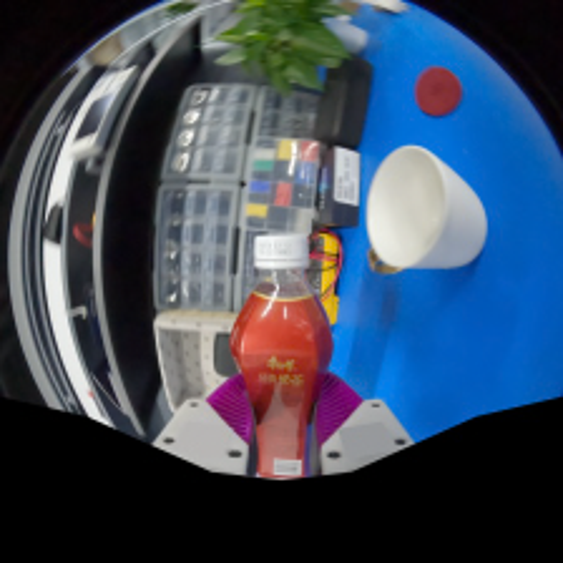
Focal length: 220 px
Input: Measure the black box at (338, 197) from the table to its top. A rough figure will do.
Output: 6 centimeters
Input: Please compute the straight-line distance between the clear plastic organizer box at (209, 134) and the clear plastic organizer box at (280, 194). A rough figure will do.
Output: 23 centimeters
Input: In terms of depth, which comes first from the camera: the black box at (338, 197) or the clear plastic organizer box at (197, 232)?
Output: the black box
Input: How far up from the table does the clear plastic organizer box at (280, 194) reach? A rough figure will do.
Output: 19 centimeters
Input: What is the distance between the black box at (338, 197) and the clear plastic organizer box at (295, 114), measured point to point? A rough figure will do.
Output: 28 centimeters
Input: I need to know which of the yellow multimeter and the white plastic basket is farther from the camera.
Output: the white plastic basket
